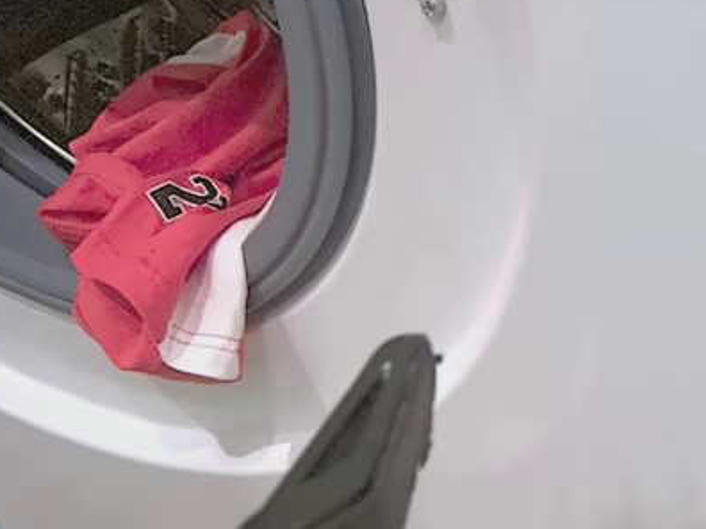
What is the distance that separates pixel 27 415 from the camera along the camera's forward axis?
54.7cm

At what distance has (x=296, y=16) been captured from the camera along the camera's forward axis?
0.309 meters

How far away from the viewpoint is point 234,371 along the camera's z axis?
406 millimetres

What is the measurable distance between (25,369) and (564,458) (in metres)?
0.319

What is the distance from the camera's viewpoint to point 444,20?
0.286 m

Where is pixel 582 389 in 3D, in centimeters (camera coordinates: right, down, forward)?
(8.8, 5.1, 33.6)

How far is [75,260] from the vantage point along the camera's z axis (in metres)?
0.444

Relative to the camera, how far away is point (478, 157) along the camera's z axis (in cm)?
31.2

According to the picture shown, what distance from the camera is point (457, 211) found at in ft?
1.091

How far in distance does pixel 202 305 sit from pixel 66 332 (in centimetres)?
13.4

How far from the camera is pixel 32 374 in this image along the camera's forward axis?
1.796 feet

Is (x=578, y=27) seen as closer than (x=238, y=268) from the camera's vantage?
Yes

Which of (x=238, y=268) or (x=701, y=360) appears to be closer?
(x=701, y=360)

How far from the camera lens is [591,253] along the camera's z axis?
0.293 m

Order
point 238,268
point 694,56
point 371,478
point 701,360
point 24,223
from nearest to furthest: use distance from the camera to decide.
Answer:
point 371,478
point 694,56
point 701,360
point 238,268
point 24,223

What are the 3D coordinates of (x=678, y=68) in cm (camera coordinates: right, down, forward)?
(9.2, -5.6, 23.7)

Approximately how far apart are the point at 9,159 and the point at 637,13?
1.307 ft

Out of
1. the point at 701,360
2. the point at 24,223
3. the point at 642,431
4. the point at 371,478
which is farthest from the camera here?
the point at 24,223

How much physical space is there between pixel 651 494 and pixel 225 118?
0.919 feet

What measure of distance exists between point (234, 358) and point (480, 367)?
110mm

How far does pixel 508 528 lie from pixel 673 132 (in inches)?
9.33

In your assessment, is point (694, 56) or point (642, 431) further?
point (642, 431)

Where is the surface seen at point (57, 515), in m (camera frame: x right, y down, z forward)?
(-0.177, 0.157, 0.618)
